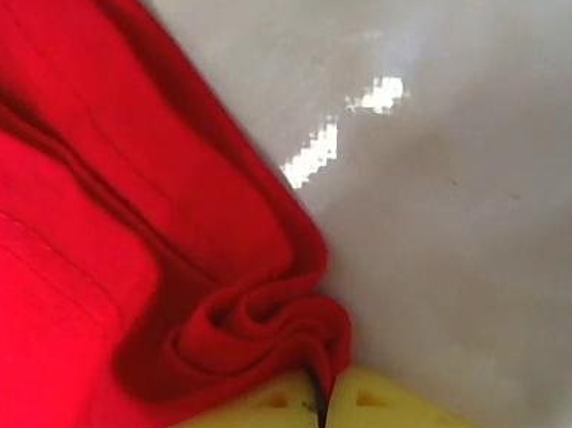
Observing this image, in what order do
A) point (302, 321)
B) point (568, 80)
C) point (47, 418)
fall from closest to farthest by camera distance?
point (568, 80) → point (302, 321) → point (47, 418)

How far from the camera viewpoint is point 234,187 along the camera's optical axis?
0.086 m

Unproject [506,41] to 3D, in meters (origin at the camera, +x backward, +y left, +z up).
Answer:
(-0.068, -0.027, 0.021)

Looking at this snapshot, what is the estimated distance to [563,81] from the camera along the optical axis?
67 mm

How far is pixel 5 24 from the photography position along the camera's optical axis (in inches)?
3.38

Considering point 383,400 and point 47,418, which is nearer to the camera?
point 383,400

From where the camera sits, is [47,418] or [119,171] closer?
[119,171]

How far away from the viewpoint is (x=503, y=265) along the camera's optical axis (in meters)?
0.079

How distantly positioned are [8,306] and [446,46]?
0.286 feet

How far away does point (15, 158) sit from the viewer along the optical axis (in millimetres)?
93

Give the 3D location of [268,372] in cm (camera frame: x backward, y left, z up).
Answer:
(-9.0, 0.3, -2.4)

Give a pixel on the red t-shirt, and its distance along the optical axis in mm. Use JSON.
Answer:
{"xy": [12, 311], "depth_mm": 107}

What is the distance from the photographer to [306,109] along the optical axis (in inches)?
3.13

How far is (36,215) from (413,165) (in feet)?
0.202

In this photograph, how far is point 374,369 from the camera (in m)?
0.092

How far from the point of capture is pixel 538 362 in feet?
0.270

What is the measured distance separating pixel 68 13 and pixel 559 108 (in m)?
0.068
